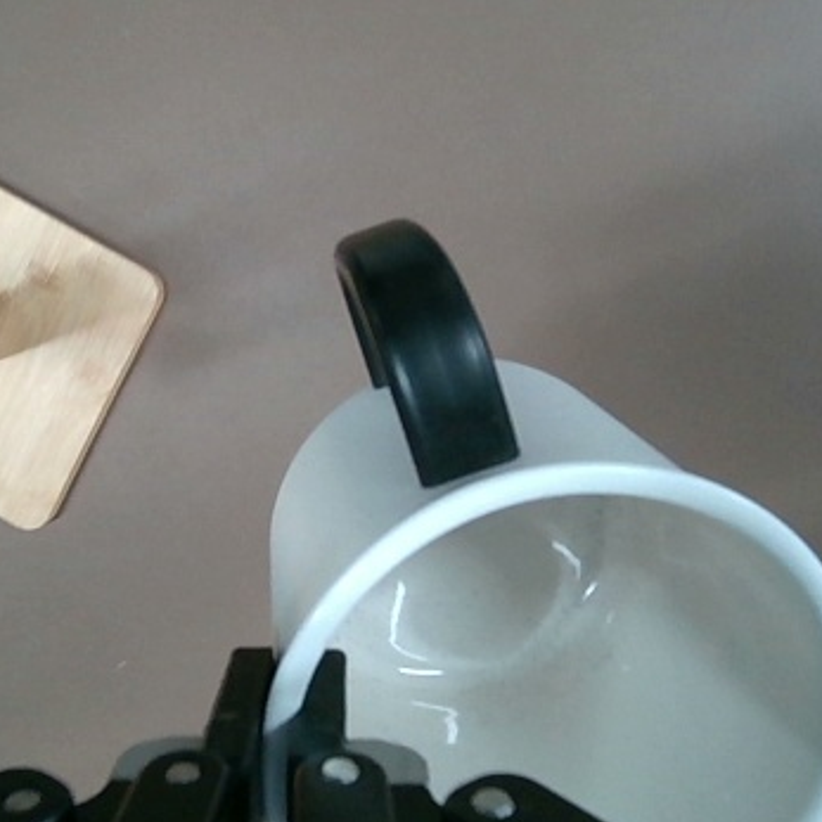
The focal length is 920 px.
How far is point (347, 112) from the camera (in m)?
0.468
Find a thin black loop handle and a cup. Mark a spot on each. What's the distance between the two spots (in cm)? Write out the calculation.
Thin black loop handle: pixel (415, 318), depth ≈ 14.2 cm
Cup: pixel (562, 612), depth ≈ 22.3 cm
Difference across the image ≈ 7.8 cm
Depth difference = 22.3 - 14.2 = 8.1 cm
Straight-line distance = √(difference across the image² + depth difference²) = √(7.8² + 8.1²) = 11.2 cm
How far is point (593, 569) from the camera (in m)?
0.221
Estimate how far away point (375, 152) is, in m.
0.469
